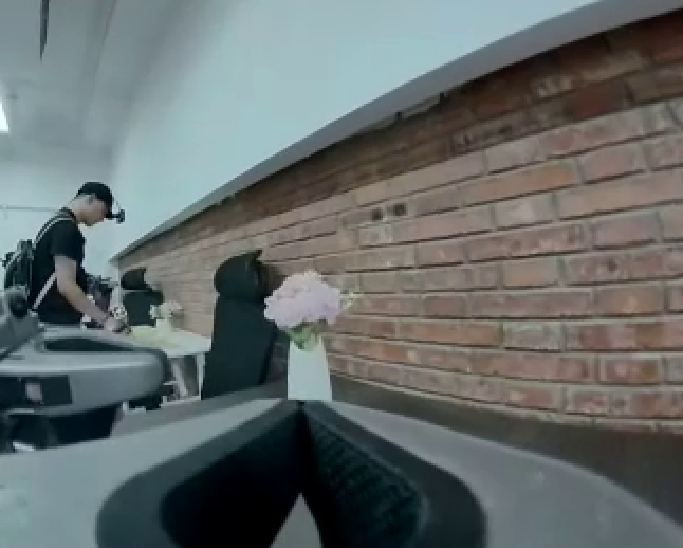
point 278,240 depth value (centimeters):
116.0
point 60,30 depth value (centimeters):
152.5
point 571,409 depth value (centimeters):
53.5
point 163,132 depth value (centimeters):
176.2
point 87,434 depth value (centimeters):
16.9
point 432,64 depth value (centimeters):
54.6
